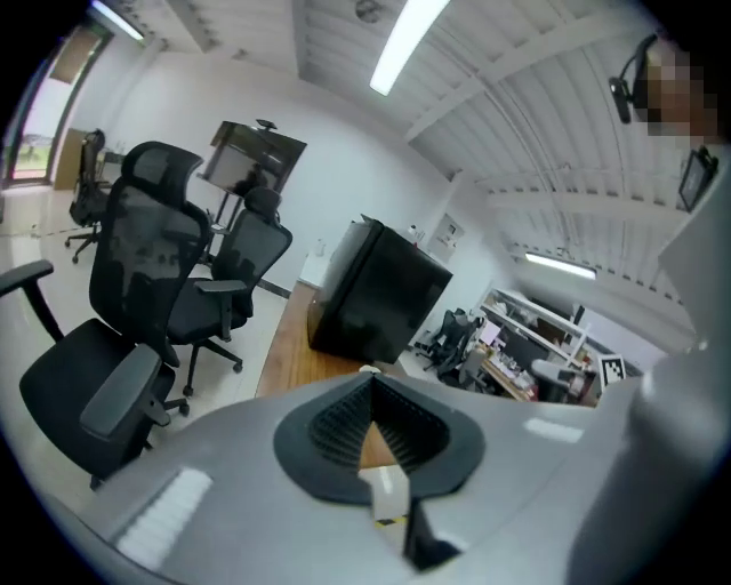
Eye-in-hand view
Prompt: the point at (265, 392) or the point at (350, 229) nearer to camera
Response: The point at (265, 392).

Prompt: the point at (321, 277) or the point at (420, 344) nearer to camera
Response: The point at (321, 277).

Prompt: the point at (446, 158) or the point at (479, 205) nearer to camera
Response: The point at (446, 158).

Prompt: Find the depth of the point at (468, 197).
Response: 2.18 meters.

